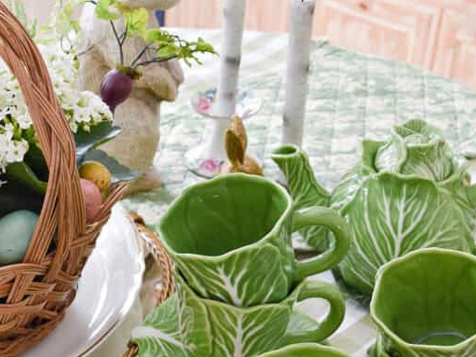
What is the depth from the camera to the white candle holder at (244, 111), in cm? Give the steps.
Opposite edges: (213, 88), (213, 175)
Actual size across the line of sight ≈ 9.6 cm
Size in pixels = 175 - 88 = 87 px
Focal length ≈ 1030 px
Depth = focal length · actual size / size in pixels = 1030 · 9.6 / 87 = 113.7 cm
